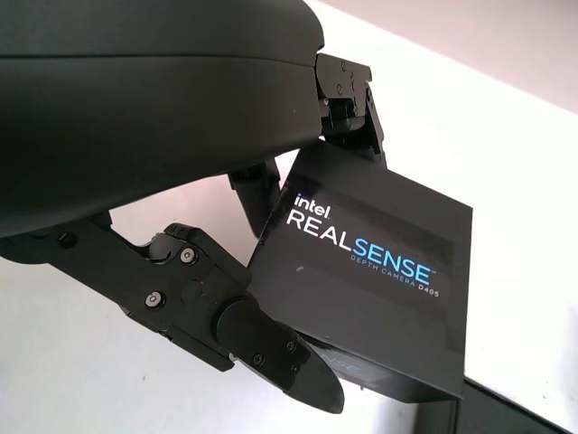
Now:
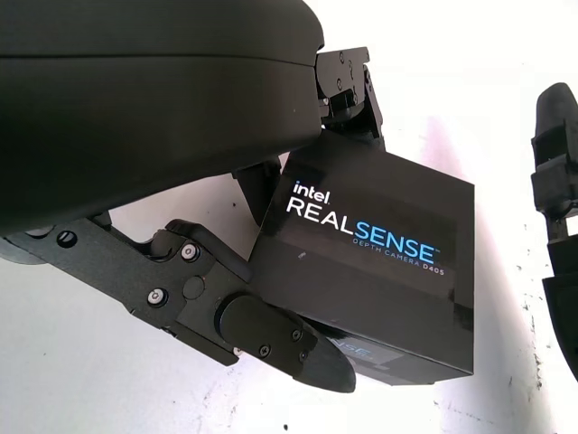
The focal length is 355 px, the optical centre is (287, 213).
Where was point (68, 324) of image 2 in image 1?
out of view
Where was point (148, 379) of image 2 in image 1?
out of view
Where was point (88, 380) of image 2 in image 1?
out of view
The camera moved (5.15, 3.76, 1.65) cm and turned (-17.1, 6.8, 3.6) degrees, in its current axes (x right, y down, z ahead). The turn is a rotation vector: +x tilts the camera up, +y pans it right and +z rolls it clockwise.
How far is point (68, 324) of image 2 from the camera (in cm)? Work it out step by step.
In image 1: out of view, so can't triangulate
Depth by eye ≈ 16.0 cm
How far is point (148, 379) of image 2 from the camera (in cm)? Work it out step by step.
In image 1: out of view, so can't triangulate
Depth by eye ≈ 16.1 cm
